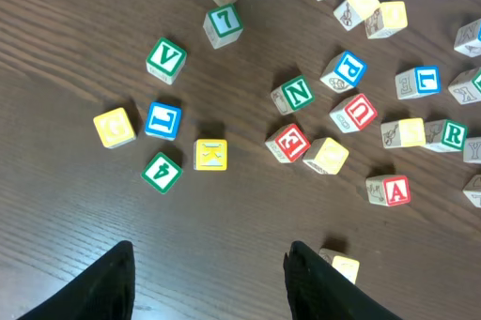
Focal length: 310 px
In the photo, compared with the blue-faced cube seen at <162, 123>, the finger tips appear lower.
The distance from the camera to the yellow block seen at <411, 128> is 33.3cm.
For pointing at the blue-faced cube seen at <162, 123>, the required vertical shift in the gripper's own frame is down.
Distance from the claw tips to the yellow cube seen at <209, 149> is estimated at 20.7cm.
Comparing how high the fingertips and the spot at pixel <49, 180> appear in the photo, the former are lower.
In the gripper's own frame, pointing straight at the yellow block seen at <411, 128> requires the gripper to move down.
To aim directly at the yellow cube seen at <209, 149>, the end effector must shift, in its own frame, down.
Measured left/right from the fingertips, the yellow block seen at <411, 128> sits 22.4cm right.
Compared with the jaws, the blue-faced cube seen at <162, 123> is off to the left.
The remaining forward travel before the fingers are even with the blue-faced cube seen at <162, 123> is 20.5cm.
